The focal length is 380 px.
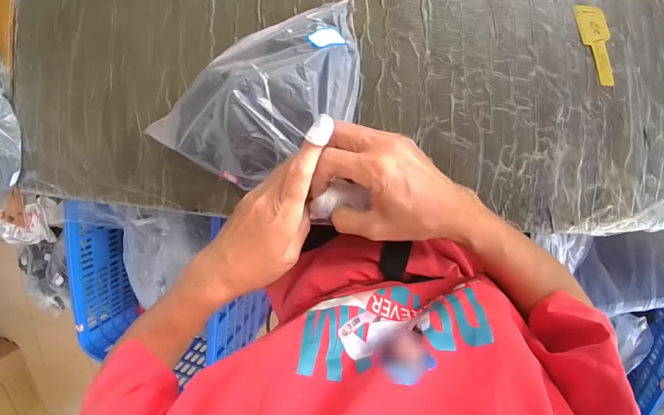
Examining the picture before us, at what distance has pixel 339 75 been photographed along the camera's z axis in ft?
1.080

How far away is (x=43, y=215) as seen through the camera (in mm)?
784

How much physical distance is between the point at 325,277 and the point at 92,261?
705mm

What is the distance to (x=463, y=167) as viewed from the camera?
386 mm

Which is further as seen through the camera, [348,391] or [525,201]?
[525,201]

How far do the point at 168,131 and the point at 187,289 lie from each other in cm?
18.0

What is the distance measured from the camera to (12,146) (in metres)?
0.419

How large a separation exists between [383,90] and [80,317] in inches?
35.00

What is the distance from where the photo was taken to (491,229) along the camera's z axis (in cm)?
28.5

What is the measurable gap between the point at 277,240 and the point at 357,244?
0.614 feet

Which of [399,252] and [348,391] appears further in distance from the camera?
[399,252]

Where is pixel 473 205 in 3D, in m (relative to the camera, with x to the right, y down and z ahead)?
(0.114, 0.001, 0.285)

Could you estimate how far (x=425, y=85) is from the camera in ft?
1.219

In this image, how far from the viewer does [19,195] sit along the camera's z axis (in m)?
0.495

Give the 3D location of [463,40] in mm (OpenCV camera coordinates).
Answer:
(149, -168, 357)

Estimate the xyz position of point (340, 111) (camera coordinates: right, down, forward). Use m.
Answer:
(0.009, -0.087, 0.339)

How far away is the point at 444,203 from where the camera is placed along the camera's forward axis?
274mm

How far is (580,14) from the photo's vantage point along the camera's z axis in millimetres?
324

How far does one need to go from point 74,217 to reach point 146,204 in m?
0.447

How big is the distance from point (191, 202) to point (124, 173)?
107mm
